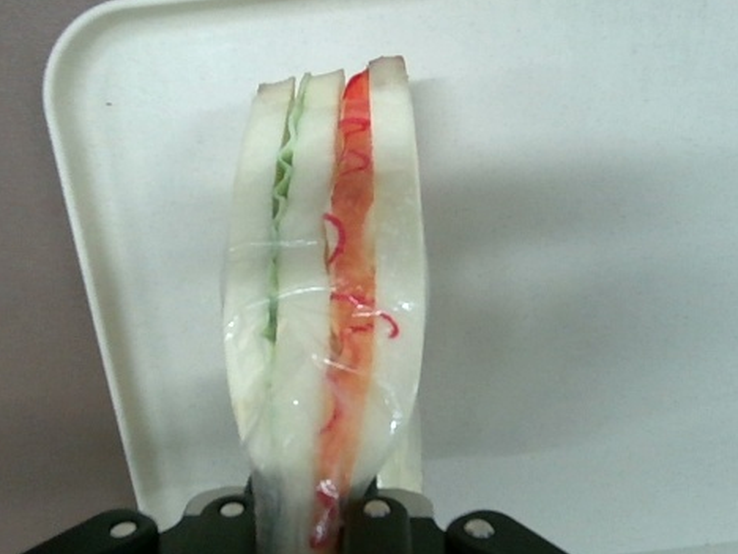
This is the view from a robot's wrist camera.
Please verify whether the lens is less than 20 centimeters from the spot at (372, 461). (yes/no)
Yes.

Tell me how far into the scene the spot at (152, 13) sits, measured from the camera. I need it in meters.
0.211 meters.

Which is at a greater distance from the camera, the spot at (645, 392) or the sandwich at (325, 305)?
The spot at (645, 392).

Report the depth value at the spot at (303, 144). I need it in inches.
5.9 inches.

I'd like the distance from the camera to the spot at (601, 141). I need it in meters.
0.228 meters.

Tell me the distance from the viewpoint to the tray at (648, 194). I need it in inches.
9.2 inches.

